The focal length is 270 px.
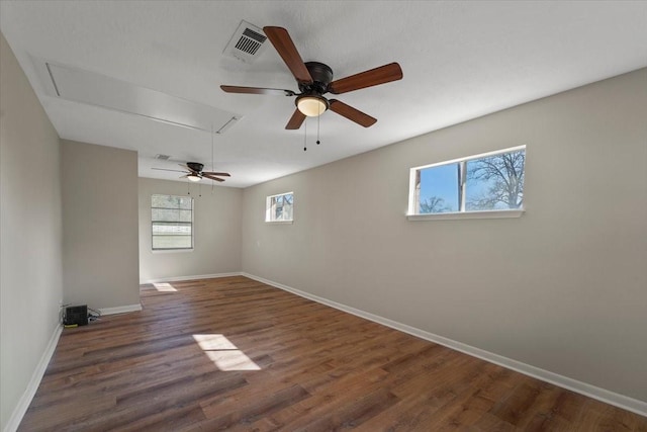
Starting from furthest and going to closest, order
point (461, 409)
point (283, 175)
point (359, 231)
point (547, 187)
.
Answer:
1. point (283, 175)
2. point (359, 231)
3. point (547, 187)
4. point (461, 409)

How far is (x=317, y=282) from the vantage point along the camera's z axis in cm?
508

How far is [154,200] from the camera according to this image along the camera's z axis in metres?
6.63

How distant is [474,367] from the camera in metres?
2.65

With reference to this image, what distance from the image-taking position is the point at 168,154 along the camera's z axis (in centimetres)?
448

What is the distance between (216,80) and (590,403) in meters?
3.94

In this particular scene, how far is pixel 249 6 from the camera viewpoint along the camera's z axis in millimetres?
1478

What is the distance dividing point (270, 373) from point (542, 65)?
132 inches

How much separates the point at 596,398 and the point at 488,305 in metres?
0.96

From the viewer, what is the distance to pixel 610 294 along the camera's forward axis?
6.98 feet

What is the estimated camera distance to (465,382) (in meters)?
2.38

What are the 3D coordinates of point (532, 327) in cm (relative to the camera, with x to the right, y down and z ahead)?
(195, 104, 251)

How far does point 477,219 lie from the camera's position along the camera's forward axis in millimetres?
2930

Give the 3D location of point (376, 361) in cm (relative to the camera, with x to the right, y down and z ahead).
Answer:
(54, 149, 275)

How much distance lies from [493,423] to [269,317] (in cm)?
300

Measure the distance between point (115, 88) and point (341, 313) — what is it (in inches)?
156

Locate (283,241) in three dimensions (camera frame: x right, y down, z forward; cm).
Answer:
(-91, 58, 616)

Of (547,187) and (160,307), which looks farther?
(160,307)

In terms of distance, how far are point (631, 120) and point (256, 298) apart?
5.35 meters

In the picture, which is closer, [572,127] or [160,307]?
[572,127]

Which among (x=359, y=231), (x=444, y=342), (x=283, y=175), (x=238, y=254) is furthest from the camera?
(x=238, y=254)

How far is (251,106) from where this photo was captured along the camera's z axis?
2.69m

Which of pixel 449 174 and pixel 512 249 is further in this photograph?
pixel 449 174
